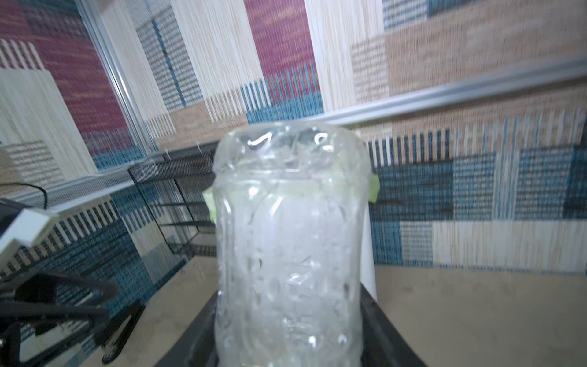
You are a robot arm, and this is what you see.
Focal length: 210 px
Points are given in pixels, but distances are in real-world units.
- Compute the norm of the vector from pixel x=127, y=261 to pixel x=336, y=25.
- I'd say 848mm.
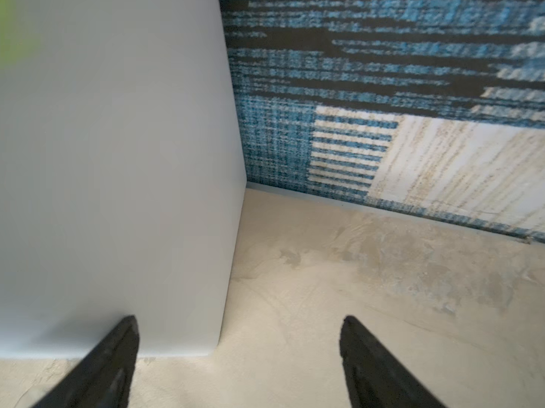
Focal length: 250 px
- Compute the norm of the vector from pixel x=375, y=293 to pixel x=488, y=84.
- I'd say 174mm.
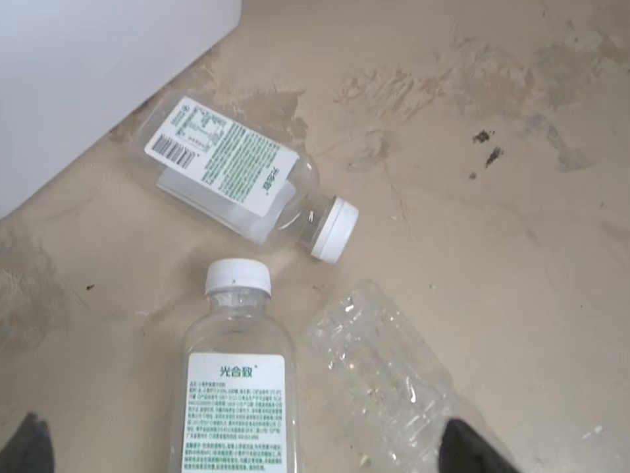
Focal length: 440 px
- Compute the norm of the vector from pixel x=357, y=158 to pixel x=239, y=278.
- I'd say 148mm.
